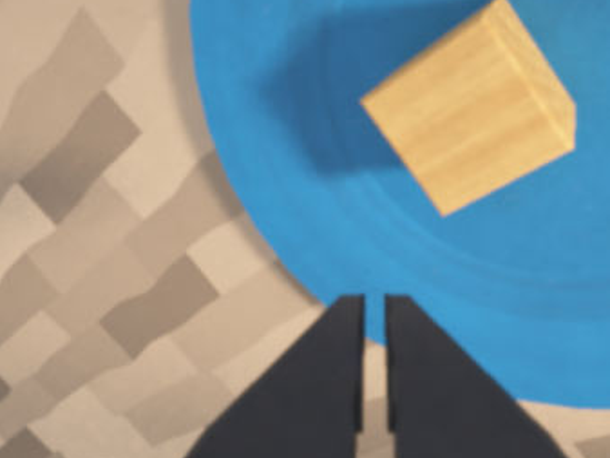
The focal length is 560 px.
Looking at this photo, would you say the point at [431, 114] is nearer to the camera than the point at [62, 453]? Answer: yep
What's the distance from my viewpoint to the cube at [475, 109], in millimetres? A rough figure will do. Answer: 152
How far does the point at [350, 261] lie from the point of view of this shot, in millimetres? A rough figure will do. Answer: 243
Which is farther away in this picture, the point at [0, 428] or the point at [400, 205]? Answer: point at [0, 428]
